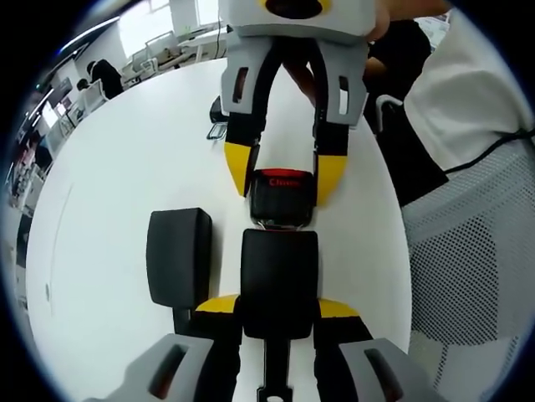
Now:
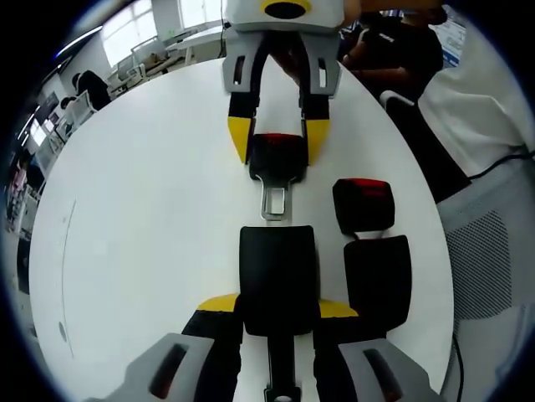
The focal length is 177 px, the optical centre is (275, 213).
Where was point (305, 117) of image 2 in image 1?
moved
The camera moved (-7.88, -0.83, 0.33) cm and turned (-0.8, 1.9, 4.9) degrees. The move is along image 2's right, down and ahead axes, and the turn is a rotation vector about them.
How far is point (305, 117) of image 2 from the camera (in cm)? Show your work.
Same point in image 1: it moved, so can't triangulate
Estimated depth ≈ 13.5 cm
